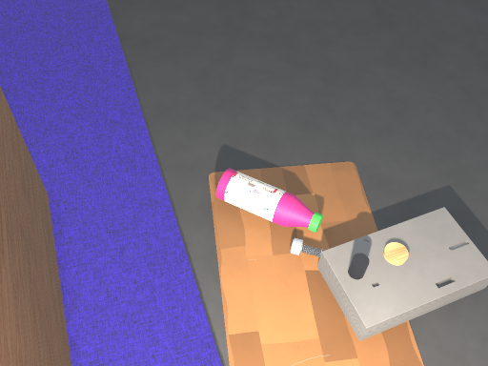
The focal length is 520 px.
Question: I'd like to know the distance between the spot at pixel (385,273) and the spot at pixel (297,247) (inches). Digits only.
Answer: 5.3

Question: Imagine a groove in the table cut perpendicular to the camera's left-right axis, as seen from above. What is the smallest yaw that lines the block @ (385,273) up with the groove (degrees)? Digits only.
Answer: 65

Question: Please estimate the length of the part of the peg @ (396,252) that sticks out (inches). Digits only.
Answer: 0.3

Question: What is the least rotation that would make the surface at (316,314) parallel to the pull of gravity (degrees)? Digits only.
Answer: 90

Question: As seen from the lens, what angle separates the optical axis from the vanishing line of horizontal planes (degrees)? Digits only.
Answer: 52

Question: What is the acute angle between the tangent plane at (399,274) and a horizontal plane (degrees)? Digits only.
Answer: 0

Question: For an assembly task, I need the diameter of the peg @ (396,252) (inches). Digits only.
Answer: 1.4

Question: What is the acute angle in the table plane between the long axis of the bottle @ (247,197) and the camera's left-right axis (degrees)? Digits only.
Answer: 27

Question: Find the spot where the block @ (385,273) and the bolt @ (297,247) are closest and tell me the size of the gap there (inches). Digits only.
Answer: 0.3

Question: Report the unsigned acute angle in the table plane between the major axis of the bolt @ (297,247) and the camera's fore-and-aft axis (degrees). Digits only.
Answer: 75

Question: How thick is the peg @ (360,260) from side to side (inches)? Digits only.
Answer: 0.9

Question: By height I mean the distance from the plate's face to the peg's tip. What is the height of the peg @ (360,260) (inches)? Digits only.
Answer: 1.3

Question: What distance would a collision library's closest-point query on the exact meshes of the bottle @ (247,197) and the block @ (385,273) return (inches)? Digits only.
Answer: 1.8

